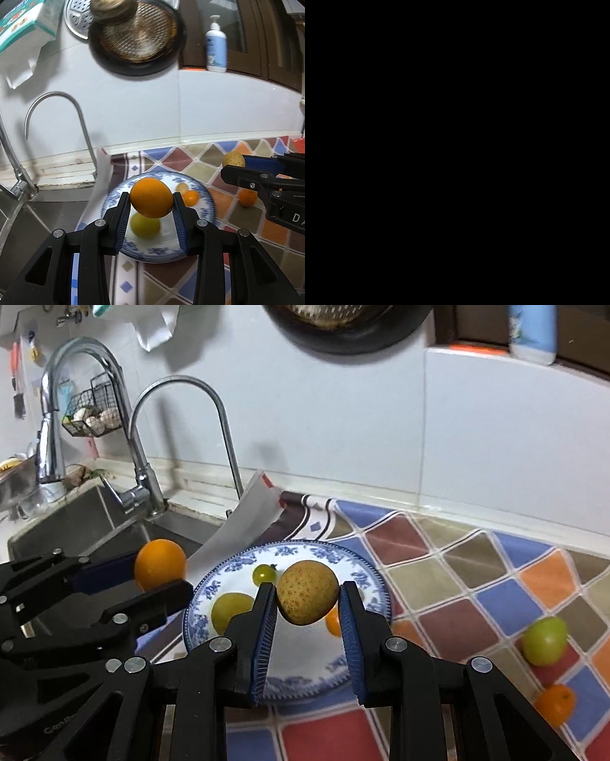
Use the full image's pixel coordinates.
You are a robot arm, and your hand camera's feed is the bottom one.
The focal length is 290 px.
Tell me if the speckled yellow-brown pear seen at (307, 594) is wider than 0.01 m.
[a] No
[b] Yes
[b]
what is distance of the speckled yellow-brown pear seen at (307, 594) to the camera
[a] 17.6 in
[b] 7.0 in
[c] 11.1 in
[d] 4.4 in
[d]
